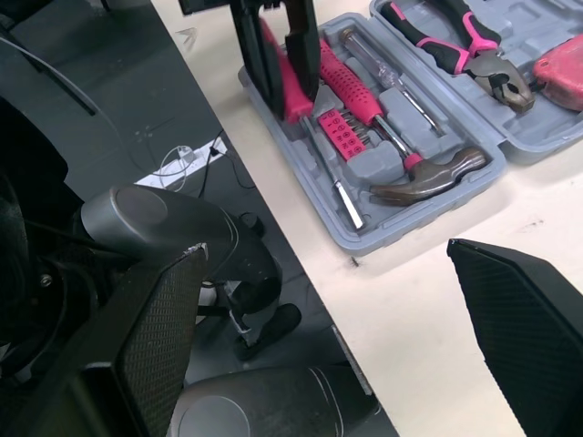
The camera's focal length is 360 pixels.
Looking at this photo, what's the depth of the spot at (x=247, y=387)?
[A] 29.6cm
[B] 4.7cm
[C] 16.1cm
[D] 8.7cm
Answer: [A]
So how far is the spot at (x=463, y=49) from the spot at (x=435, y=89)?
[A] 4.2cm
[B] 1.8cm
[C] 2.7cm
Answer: [A]
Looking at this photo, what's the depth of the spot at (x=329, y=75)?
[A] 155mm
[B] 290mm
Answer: [B]
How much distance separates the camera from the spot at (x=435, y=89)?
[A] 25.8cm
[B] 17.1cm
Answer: [A]
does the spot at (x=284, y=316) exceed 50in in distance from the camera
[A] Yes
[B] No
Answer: [B]
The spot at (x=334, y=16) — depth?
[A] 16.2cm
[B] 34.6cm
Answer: [B]
